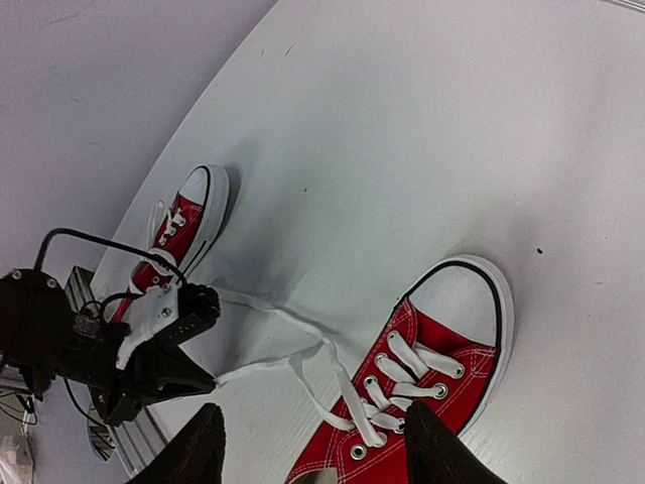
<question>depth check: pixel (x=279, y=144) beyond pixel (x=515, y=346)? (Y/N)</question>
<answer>Y.</answer>
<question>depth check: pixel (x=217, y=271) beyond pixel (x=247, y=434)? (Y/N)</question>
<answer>Y.</answer>
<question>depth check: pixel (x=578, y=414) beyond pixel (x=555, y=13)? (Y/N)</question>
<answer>N.</answer>
